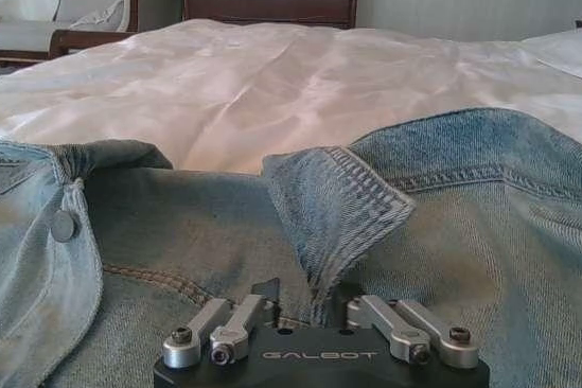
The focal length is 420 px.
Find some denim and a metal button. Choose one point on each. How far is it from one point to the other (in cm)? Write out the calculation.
Denim: at (161, 244), depth ≈ 26.3 cm
Metal button: at (63, 228), depth ≈ 21.7 cm
Gap in the image plane ≈ 4.1 cm
Depth gap = 26.3 − 21.7 = 4.6 cm
Straight-line distance = √(gap in the image plane² + depth gap²) = √(4.1² + 4.6²) = 6.2 cm
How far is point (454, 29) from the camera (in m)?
3.051
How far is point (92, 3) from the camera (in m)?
3.221
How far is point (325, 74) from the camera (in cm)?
74.6
